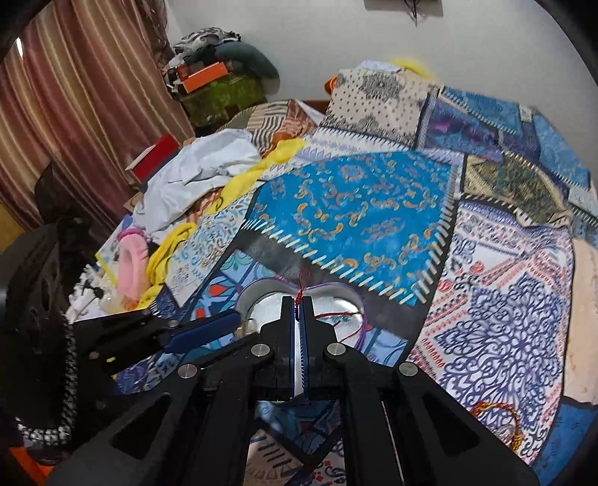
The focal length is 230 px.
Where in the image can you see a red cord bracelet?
[301, 289]

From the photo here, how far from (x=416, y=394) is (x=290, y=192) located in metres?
0.236

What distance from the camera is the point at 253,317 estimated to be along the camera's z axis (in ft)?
0.600

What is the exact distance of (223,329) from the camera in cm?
14.7

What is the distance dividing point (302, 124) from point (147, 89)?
1290 millimetres

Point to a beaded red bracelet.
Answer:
(499,421)

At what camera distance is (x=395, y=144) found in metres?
0.391

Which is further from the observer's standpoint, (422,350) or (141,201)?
(141,201)

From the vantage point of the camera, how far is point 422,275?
184mm

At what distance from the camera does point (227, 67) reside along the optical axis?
107.1 cm

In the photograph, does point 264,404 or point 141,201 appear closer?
point 264,404

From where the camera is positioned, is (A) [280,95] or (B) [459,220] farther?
(A) [280,95]

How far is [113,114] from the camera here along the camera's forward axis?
1053 millimetres

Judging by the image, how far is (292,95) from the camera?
4.640 feet

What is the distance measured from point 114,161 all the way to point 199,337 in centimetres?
172.1

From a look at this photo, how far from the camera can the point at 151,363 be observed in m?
0.198

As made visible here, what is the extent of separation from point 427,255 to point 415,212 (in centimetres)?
5.2

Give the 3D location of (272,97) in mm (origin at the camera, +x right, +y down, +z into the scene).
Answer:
(-142, -1146, 1503)

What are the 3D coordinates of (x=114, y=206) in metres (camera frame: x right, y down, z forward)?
(-1.270, -0.293, 1.283)
